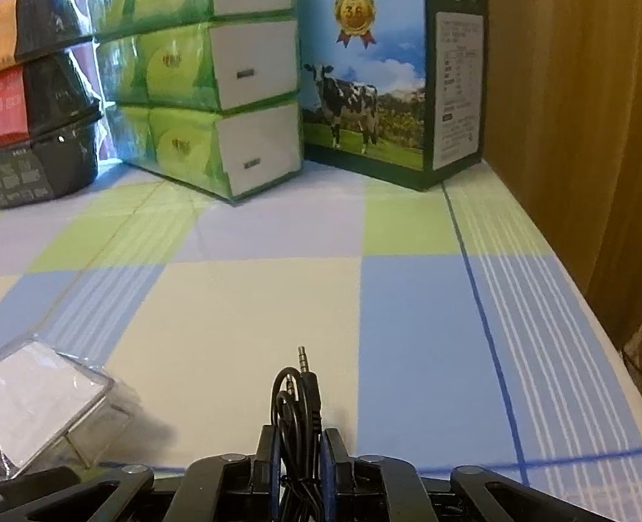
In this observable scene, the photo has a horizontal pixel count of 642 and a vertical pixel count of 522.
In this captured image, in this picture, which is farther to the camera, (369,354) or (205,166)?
(205,166)

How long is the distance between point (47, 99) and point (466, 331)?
47.9 cm

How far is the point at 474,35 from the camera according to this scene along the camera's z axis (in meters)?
0.382

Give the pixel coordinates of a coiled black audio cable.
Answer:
(299, 444)

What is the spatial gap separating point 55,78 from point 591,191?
2.371 feet

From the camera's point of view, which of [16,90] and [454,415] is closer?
[454,415]

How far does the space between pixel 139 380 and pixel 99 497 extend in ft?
0.556

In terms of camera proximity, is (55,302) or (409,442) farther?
(55,302)

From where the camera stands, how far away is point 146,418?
20.5cm

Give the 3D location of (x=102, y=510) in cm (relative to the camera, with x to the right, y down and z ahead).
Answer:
(-3.8, 4.2, 6.2)

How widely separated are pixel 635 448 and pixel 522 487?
0.523ft

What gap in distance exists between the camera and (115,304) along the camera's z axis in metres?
0.290

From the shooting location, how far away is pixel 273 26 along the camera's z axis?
0.362 metres

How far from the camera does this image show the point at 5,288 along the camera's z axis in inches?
12.57

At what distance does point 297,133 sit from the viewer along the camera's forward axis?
1.418 feet

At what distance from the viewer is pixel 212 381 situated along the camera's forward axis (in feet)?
0.741

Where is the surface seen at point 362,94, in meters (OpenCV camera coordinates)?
(0.040, -0.156, 0.401)

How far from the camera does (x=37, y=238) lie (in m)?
0.391
